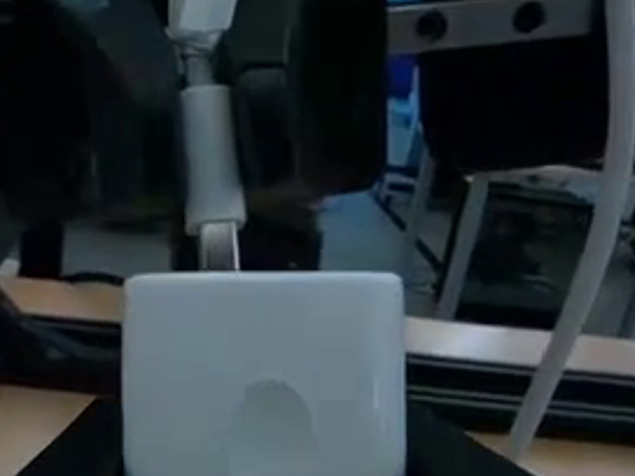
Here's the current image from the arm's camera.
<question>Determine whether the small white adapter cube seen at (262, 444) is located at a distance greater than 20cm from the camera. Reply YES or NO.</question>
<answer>NO</answer>
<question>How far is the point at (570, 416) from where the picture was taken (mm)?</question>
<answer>The depth is 542mm.</answer>
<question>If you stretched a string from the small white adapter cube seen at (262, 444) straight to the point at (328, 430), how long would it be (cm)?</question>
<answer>Close to 0.8cm.</answer>
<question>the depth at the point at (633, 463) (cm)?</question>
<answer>Somewhere near 52.8cm.</answer>
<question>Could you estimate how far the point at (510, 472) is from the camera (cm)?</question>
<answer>The camera is 8.3cm from the point at (510, 472).</answer>
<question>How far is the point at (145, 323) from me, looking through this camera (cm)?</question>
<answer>Roughly 8.6cm from the viewpoint.</answer>
